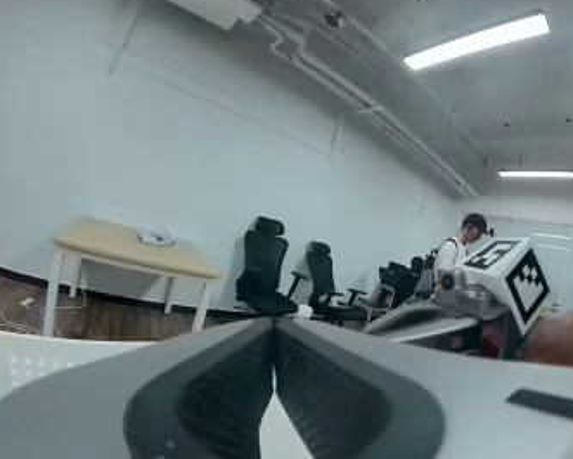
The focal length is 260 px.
- the depth at the surface at <295, 208>?
- 3.04 metres.
- Say how far the surface at <295, 208> is from the surface at <310, 12>.
- 2.13 metres.
- What's the distance from my viewpoint to the surface at <378, 191>?
- 3.79 metres.
